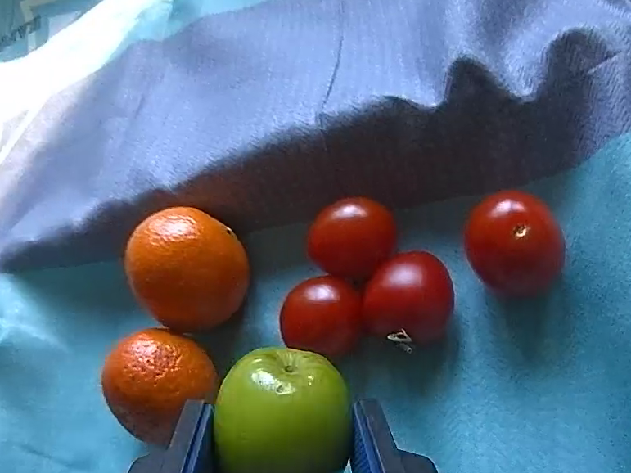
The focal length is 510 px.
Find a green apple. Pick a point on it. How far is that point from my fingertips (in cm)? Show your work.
Where the fingertips would meet: at (290, 424), depth ≈ 12.9 cm
Green apple: at (281, 404), depth ≈ 10.5 cm
Ahead = object depth − fingertip depth = 10.5 − 12.9 = -2.4 cm
Right of the fingertips ≈ -0.2 cm
Down from the fingertips ≈ -1.1 cm
Total distance = √(ahead² + right² + down²) = √((-2.4)² + (-0.2)² + (-1.1)²) = 2.6 cm
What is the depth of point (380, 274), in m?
0.147
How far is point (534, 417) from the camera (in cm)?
13.0
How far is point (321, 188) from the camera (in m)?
0.173
